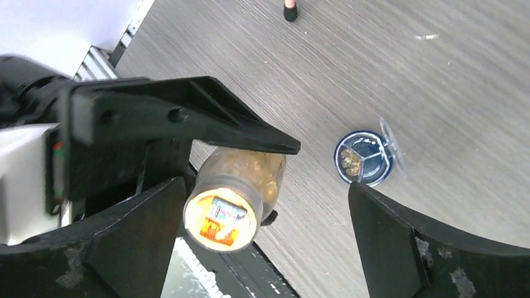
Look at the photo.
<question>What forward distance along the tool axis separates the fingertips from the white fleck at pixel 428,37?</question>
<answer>It's 0.264 metres.</answer>
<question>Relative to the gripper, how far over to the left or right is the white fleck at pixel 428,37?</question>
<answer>For the white fleck at pixel 428,37: 0.198 metres to the right.</answer>
